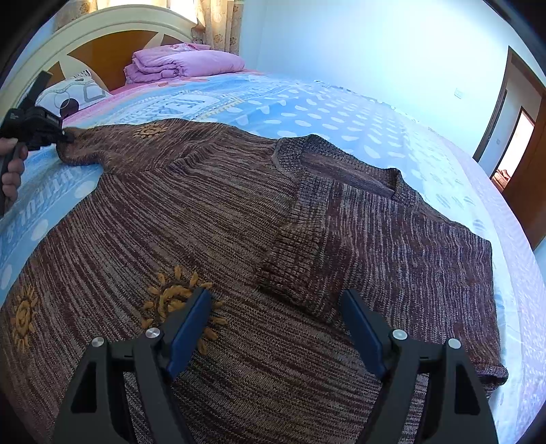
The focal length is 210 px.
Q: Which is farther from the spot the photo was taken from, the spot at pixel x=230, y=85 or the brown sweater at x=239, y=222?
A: The spot at pixel x=230, y=85 is more distant.
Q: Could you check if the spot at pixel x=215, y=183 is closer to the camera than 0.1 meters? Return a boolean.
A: false
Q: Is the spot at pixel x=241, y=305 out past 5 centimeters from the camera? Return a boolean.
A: true
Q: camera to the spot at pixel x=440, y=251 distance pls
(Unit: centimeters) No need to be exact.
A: That's 15 centimeters.
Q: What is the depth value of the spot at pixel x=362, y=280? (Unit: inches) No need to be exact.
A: Maybe 5 inches.
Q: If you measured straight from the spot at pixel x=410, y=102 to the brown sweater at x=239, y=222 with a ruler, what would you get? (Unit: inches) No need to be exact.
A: They're about 84 inches apart.
